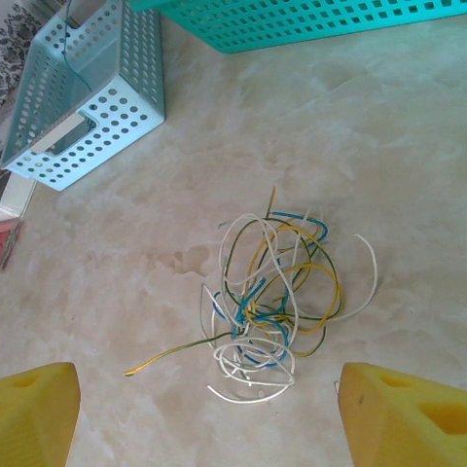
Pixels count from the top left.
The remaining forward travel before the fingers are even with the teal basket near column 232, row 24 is 0.337 metres.
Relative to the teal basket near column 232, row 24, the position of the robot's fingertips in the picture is lower.
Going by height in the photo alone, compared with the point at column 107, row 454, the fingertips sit higher.
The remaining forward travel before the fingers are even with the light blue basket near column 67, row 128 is 0.354 metres.
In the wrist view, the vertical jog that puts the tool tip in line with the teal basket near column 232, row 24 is 0.097 metres up.
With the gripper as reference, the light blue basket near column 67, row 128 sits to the left.
